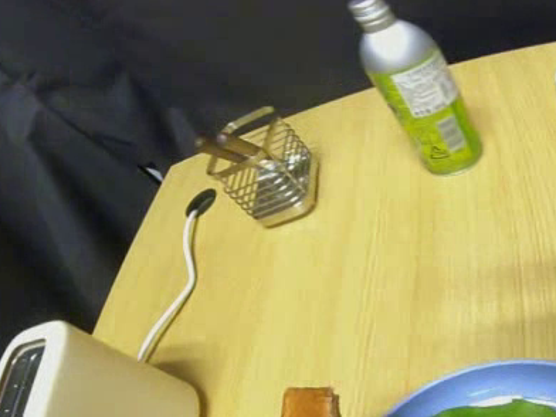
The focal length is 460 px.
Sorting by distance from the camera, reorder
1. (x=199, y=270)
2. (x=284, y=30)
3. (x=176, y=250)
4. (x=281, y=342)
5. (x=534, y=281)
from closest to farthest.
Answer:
(x=534, y=281) → (x=281, y=342) → (x=199, y=270) → (x=176, y=250) → (x=284, y=30)

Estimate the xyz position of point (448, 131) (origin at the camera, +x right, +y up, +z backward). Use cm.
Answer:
(14.5, 8.2, -38.2)

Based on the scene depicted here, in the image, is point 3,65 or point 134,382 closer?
point 134,382

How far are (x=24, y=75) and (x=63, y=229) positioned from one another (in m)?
0.430

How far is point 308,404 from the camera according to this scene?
0.465 feet

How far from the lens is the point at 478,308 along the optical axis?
0.308 metres

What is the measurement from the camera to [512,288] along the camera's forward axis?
302 millimetres

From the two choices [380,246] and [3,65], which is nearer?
[380,246]

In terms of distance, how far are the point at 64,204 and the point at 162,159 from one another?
26.1 cm

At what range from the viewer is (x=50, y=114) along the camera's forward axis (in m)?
0.977

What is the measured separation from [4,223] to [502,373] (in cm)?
103.1

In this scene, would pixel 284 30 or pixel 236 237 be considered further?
pixel 284 30

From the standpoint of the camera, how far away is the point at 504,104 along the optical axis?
45.8 centimetres

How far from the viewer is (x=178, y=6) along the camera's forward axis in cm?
72.1

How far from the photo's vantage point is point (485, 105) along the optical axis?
0.474 m

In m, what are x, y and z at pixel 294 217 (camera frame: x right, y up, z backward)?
(0.018, -0.011, -0.510)

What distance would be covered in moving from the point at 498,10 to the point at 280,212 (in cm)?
44.7

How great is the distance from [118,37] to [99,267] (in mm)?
597

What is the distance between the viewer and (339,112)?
25.15 inches

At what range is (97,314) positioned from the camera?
40.75 inches

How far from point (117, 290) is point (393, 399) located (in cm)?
49.8

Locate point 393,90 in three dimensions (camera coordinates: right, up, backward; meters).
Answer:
(0.091, 0.114, -0.362)

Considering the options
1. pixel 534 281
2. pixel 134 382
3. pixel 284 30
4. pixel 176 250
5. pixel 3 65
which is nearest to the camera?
pixel 534 281
